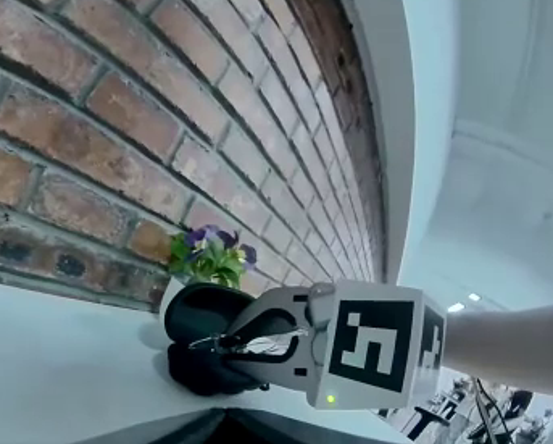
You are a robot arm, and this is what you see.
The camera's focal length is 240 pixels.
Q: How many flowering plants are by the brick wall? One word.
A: One
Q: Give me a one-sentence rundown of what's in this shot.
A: A hand-held gripper with a black-and-white square marker is on a white surface next to a brick wall, with a small plant with purple flowers behind a black object.
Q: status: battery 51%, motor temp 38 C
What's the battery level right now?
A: The battery is at 51%.
Q: How far off is the point seen at (207, 362) from whoever took this picture?
A: Roughly 0.198 m.
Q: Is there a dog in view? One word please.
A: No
Q: Please give distance of the spot at pixel (57, 404) from the point seen at (207, 362).
A: Roughly 0.139 m.
